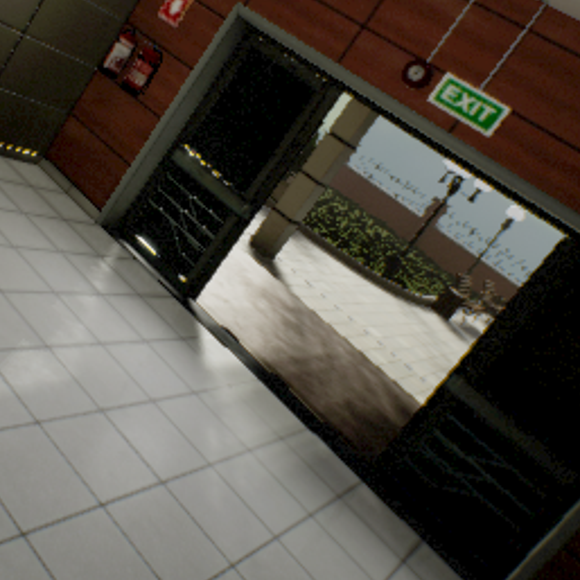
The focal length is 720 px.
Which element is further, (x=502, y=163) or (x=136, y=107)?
(x=136, y=107)

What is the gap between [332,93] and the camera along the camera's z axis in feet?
18.9

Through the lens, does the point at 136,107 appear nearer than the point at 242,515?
No

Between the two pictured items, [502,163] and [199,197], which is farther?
[199,197]

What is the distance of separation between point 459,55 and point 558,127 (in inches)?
32.3

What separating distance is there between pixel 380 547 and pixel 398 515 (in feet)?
1.99

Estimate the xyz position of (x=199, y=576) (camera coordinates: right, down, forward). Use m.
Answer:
(-0.43, 1.23, 3.30)

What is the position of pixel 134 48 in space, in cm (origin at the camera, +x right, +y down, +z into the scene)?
(-139, -215, 608)

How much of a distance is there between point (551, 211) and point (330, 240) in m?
12.6

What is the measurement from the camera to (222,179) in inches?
241

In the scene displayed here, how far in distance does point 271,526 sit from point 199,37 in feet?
12.9

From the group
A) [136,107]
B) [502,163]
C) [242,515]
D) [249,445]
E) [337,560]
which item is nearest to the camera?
[242,515]

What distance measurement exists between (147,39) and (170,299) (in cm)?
234

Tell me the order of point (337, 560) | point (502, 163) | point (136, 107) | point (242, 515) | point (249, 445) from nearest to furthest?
point (242, 515) < point (337, 560) < point (249, 445) < point (502, 163) < point (136, 107)

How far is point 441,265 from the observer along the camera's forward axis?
29.3 metres

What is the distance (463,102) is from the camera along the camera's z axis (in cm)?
514

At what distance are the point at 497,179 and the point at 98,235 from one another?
316cm

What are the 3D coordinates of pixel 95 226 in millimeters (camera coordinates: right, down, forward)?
(-1739, -567, 6182)

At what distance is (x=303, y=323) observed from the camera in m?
7.79

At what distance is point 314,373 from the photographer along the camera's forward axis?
664 cm

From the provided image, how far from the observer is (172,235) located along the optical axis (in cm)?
630

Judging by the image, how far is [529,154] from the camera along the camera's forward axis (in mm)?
5002

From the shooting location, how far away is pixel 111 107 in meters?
6.27
